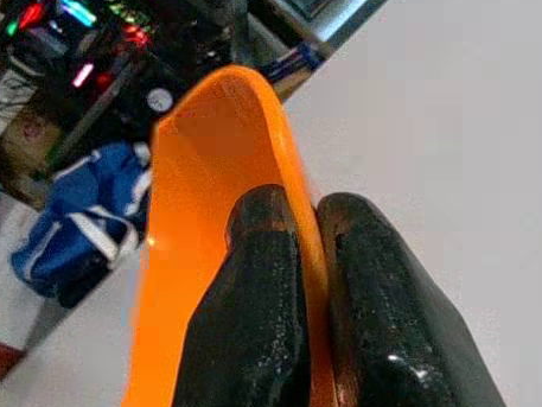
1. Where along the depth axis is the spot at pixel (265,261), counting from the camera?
7 centimetres
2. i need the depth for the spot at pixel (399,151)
36 centimetres
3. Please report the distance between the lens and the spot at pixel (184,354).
7 centimetres
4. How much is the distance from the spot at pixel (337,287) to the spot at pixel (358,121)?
38 centimetres
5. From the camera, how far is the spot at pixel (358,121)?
43 centimetres
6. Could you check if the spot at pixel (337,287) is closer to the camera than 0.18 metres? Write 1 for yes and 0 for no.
1
